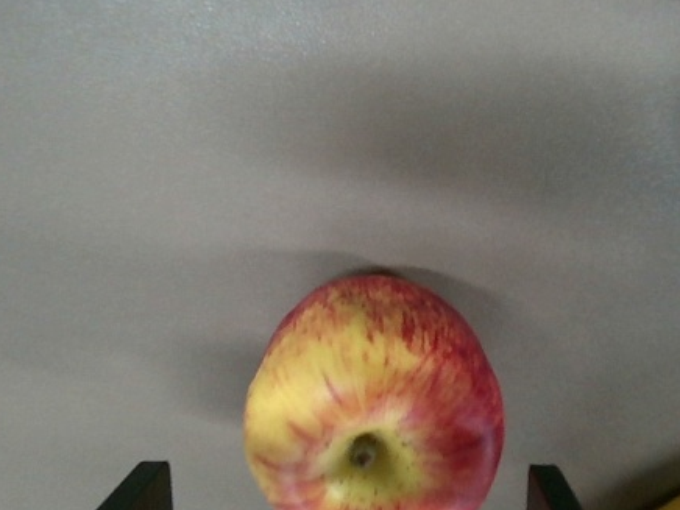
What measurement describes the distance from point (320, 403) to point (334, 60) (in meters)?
0.103

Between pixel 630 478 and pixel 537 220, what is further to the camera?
pixel 630 478

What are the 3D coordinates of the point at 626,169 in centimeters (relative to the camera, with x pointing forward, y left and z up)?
(18.5, -9.1, 2.7)

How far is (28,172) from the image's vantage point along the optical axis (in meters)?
0.207

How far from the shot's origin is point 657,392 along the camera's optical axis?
20.6 cm

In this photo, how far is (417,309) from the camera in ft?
0.549

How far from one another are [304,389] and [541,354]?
0.317ft

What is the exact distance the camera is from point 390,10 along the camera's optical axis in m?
0.180

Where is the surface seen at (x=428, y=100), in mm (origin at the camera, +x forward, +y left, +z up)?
(186, -27, 48)

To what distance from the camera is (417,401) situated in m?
0.149

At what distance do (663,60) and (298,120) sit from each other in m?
0.112

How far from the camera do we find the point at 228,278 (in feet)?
0.691

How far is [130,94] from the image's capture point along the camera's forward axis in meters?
0.196

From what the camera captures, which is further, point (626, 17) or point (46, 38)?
point (46, 38)

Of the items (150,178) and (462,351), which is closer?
(462,351)

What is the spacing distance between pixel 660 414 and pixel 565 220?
82 mm

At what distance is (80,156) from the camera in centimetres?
20.4

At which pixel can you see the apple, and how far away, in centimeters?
(375,435), 16.0 centimeters
